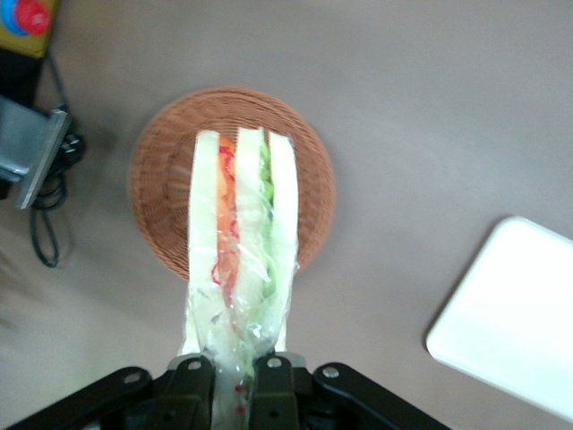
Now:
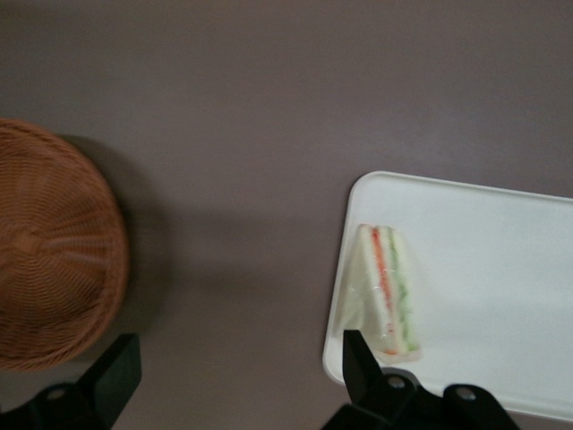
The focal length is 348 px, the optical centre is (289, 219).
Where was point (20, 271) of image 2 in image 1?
hidden
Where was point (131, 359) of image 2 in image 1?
on the gripper
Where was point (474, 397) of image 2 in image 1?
on the gripper
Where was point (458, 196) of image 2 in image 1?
out of view
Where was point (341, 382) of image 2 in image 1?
[432, 357]
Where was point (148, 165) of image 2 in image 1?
[350, 156]
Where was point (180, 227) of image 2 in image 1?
[357, 211]
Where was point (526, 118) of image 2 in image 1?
out of view
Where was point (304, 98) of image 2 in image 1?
[492, 143]
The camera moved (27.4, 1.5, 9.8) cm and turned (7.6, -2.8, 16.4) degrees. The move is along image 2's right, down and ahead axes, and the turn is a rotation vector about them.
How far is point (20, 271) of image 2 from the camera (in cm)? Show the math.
In image 1: hidden, so can't triangulate
Depth by eye ≈ 44.3 cm
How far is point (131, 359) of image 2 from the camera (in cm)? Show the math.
In image 1: it moves with the camera, so can't triangulate
Depth by eye ≈ 13.5 cm
